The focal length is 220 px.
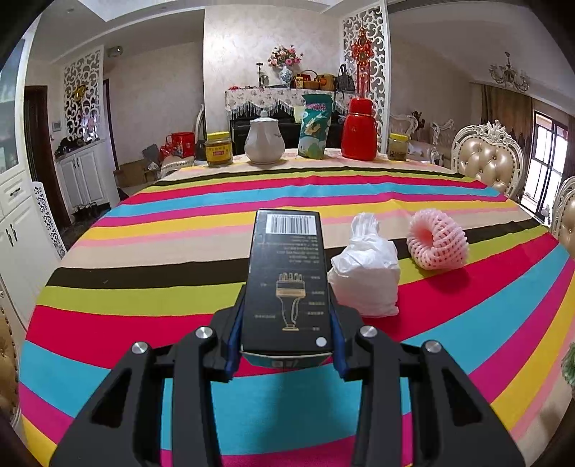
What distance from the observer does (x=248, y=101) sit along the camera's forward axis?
79.15 inches

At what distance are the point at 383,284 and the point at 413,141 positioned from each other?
356.4 centimetres

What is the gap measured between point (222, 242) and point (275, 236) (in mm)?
204

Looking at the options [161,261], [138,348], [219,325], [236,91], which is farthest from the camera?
[236,91]

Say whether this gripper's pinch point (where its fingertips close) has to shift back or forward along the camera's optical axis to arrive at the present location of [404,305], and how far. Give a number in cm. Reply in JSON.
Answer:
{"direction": "forward", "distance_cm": 7.1}

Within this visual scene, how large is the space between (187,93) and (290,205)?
11.316 feet

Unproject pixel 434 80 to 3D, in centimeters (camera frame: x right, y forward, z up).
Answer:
(272.5, 264.1, 289.3)

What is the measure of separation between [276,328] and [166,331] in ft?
0.491

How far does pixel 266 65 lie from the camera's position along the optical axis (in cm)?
206.6

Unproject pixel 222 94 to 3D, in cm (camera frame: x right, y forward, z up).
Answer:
(-75.6, 211.4, 165.0)

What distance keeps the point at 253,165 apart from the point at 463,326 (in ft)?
2.154

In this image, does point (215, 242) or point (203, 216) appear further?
point (203, 216)

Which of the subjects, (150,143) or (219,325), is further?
(150,143)

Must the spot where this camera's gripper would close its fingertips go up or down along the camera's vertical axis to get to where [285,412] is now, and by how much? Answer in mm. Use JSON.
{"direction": "down", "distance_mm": 89}

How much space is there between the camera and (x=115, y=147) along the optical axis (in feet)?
9.182

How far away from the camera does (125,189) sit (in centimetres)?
300.7

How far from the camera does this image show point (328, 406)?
0.401 ft

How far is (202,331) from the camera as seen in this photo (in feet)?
0.254

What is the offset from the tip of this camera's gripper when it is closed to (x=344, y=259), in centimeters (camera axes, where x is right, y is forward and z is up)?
(4.8, 5.0, 1.5)

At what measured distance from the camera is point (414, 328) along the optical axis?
175 millimetres

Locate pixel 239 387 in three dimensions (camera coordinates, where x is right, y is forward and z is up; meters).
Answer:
(-0.036, 0.136, -0.113)

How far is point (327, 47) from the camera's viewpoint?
211.4 centimetres

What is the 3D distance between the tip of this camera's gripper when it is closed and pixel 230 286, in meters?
0.119

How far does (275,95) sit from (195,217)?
2.266 m

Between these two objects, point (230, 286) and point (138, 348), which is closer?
point (138, 348)

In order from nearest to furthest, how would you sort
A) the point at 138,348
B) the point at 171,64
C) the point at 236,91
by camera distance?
the point at 138,348, the point at 236,91, the point at 171,64

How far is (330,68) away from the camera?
226.5cm
